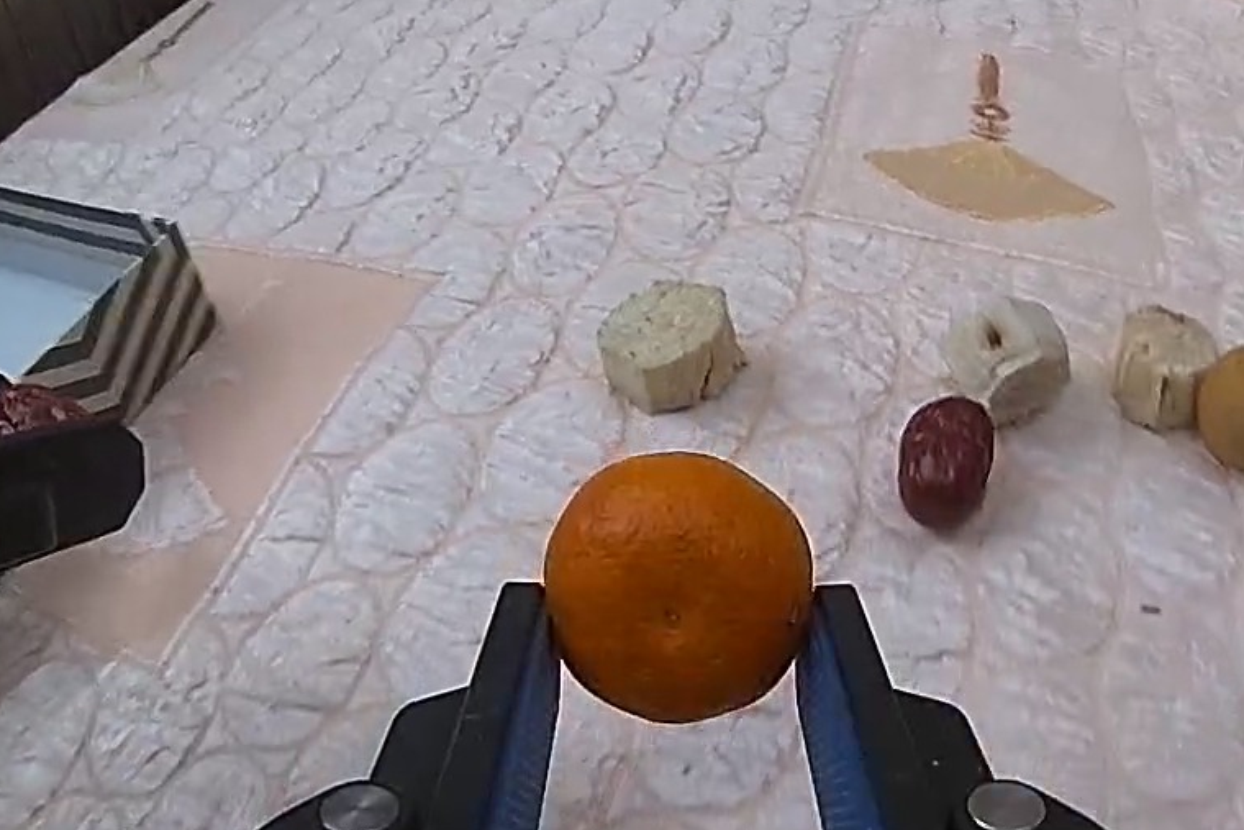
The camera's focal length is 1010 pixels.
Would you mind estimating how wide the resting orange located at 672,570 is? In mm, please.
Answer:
To grasp the resting orange located at 672,570, the gripper must open about 30 millimetres.
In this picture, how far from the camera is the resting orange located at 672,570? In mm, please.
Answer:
The camera's distance to the resting orange located at 672,570 comes out to 108 millimetres.
